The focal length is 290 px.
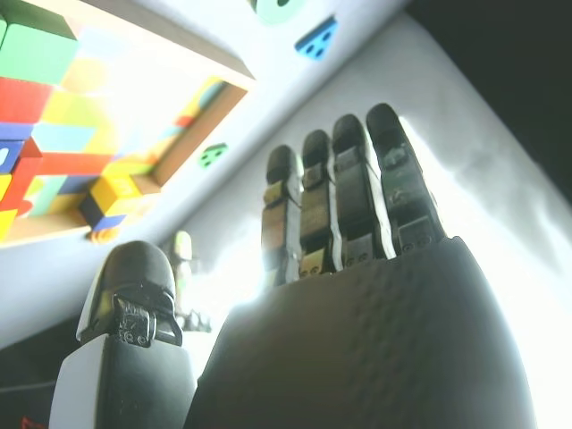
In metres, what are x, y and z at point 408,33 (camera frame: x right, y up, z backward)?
(0.226, 0.428, -0.642)

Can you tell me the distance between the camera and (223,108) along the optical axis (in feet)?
1.25

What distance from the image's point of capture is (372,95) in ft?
2.23

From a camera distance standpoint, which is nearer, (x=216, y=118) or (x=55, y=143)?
(x=55, y=143)

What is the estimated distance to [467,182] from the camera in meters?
0.66

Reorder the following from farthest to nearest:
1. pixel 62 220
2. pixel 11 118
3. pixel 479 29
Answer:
pixel 479 29 > pixel 62 220 > pixel 11 118

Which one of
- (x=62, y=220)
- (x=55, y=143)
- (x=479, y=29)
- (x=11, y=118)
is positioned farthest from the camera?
(x=479, y=29)

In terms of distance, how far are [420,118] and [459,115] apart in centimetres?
8.2

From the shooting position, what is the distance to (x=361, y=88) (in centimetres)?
68.2

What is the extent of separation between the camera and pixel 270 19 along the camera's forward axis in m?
0.26

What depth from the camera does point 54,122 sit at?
0.24 metres

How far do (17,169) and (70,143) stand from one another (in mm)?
73

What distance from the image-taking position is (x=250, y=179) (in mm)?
767

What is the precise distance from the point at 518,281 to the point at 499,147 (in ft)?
0.99

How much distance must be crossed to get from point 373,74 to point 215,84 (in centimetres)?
45.1

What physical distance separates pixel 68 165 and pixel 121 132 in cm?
6.2

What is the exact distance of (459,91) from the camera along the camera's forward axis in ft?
2.10

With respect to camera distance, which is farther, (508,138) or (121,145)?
(508,138)

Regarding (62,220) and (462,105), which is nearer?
(62,220)

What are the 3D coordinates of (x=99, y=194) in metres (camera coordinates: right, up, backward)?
(-0.256, 0.042, -0.364)

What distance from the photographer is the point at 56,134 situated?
0.833 feet

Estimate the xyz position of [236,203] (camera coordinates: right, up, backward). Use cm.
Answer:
(-18.5, 6.7, -78.1)

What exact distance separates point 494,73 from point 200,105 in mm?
614
